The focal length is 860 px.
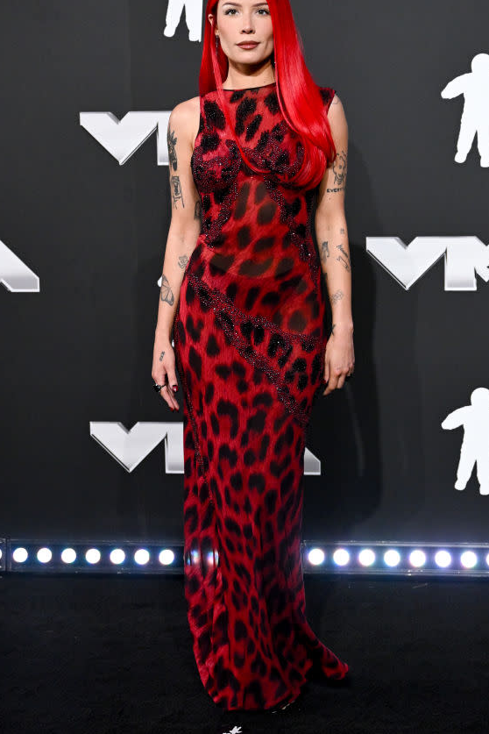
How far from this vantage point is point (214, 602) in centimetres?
249

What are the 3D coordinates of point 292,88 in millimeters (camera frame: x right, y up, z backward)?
(123, 719, -2209)

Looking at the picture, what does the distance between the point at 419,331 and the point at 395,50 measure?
995mm

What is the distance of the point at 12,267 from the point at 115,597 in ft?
4.16

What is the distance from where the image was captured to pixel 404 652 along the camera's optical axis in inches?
104

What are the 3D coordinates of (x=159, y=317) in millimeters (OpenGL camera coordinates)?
(-243, 141, -2476)

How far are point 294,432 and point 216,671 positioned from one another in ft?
2.27

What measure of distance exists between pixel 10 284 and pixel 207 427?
4.18 feet

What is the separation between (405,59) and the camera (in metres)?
3.00

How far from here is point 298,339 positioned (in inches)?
90.4

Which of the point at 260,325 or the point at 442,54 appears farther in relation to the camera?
the point at 442,54

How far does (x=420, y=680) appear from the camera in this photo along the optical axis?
97.9 inches

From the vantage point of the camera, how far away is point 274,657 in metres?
2.34

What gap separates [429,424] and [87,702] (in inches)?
61.1

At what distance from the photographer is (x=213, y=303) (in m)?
2.29

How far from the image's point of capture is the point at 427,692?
7.93 ft

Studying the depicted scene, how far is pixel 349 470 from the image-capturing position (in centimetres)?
325

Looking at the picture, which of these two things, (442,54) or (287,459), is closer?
(287,459)

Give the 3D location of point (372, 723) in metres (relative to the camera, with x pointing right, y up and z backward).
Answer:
(0.33, -0.92, -2.26)

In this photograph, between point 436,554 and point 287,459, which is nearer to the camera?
point 287,459

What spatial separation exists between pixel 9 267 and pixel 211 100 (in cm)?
126
